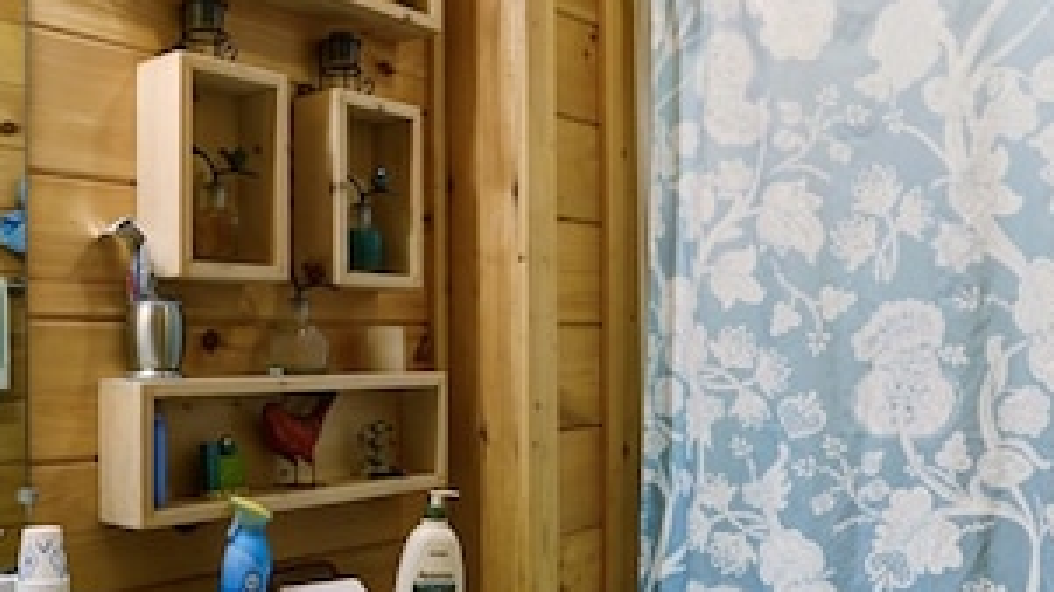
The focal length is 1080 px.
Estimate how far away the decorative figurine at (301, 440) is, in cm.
150.8
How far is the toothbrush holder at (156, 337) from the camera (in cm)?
128.6
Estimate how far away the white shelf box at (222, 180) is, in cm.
140.5
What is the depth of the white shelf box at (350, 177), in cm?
153.2
